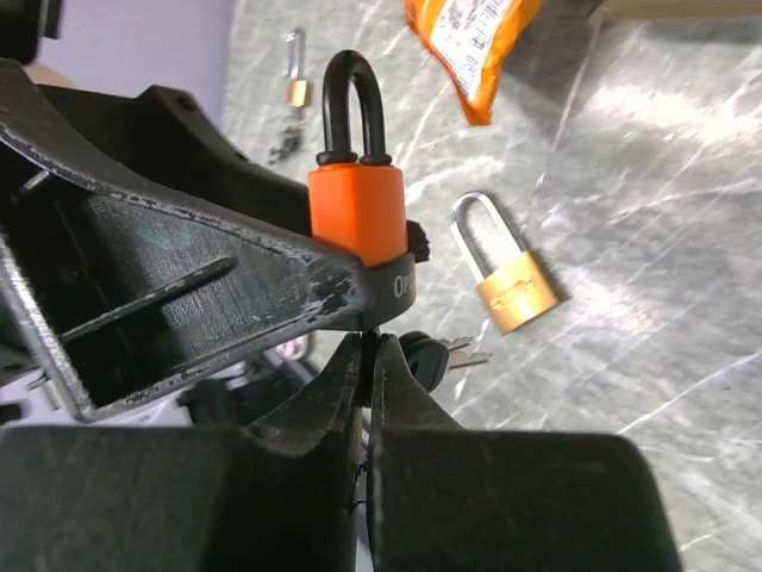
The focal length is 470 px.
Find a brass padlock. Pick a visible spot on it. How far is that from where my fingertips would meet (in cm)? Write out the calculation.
Where the fingertips would meet: pixel (372, 341), depth ≈ 14.9 cm
Brass padlock: pixel (517, 292), depth ≈ 34.9 cm
Ahead = object depth − fingertip depth = 34.9 − 14.9 = 20.0 cm
Right of the fingertips ≈ 10.1 cm
Down from the fingertips ≈ -1.2 cm
Straight-line distance = √(ahead² + right² + down²) = √(20.0² + 10.1² + (-1.2)²) = 22.4 cm
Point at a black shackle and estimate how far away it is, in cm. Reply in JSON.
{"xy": [348, 68], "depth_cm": 12.3}
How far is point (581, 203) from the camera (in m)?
0.322
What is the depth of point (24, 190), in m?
0.119
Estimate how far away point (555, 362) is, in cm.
35.2
